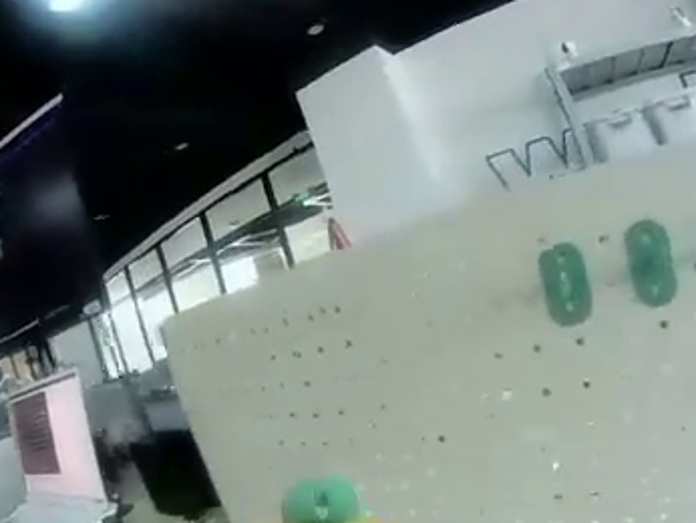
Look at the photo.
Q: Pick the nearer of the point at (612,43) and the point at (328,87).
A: the point at (612,43)
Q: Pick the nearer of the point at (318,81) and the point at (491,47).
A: the point at (491,47)
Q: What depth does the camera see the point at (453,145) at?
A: 2.74 metres
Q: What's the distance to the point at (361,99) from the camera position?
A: 2.80 metres
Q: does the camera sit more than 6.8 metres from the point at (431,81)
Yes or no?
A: no
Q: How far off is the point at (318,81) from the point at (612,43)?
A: 2.07 metres
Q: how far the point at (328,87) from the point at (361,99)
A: 0.30 metres
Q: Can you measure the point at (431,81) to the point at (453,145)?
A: 0.50 metres
